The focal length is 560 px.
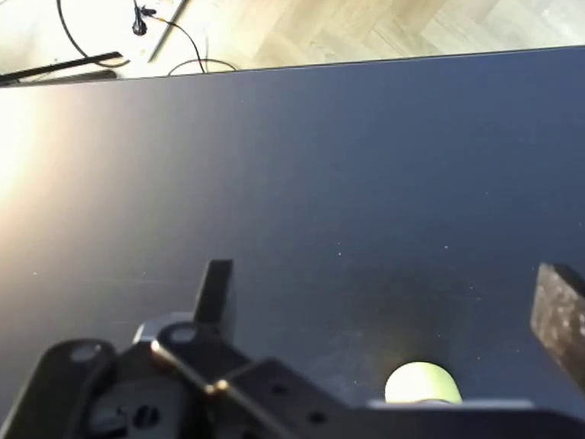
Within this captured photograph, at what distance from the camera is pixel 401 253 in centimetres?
64.6

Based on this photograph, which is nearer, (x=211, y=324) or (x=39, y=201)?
(x=211, y=324)

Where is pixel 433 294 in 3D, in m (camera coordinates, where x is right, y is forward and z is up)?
(0.166, 0.659, -0.088)

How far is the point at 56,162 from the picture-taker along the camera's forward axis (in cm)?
64.1

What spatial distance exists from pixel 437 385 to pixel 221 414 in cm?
58.7

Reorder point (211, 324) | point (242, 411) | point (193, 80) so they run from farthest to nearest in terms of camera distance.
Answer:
point (193, 80) > point (211, 324) > point (242, 411)

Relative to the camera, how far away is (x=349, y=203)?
0.631m

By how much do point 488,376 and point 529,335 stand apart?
0.235ft

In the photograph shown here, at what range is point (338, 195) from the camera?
628mm

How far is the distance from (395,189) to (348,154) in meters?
0.065

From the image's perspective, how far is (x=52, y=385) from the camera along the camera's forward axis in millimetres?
97

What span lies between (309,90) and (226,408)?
53.1 cm

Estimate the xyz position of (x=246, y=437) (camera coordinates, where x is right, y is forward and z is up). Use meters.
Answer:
(-0.008, 0.094, -0.037)

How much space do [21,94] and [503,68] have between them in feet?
1.708

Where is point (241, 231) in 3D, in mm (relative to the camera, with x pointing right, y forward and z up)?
(-60, 650, -14)

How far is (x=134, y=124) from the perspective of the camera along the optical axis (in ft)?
2.033

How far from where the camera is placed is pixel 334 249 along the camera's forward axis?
2.130 feet

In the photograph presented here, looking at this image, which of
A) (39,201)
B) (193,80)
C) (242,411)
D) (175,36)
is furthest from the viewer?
(175,36)

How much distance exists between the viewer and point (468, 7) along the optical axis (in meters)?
1.338

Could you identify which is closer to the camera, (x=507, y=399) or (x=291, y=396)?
(x=291, y=396)

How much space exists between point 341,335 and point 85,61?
3.686 ft

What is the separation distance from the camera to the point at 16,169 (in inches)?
25.52

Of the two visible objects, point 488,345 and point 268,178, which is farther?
point 488,345
